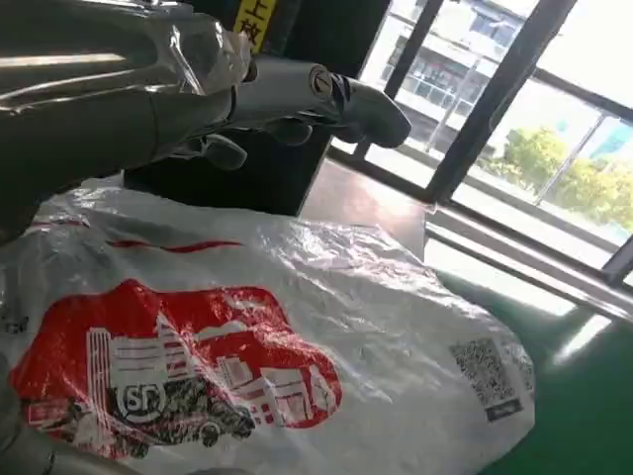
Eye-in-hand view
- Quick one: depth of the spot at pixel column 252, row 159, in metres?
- 0.285 metres.
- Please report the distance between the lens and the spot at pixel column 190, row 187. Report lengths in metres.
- 0.301 metres.
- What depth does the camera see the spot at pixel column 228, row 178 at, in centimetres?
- 29.4 centimetres.
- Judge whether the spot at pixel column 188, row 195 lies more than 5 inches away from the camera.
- Yes.
